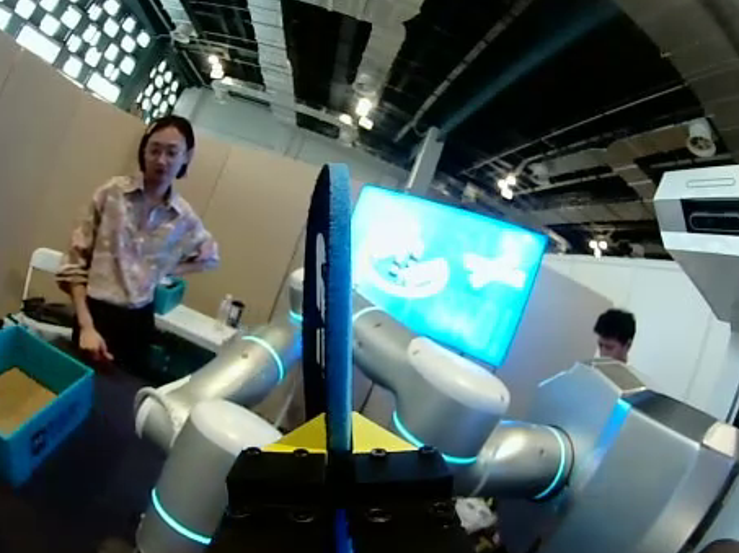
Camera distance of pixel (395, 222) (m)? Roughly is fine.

1.8 m

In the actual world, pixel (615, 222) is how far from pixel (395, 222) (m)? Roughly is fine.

7.3 m

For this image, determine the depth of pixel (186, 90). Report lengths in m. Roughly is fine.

7.3 m

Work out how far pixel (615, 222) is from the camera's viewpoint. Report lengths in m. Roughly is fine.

6.4 m

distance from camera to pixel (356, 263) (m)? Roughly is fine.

1.9 m

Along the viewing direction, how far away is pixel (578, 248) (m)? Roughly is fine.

7.4 m

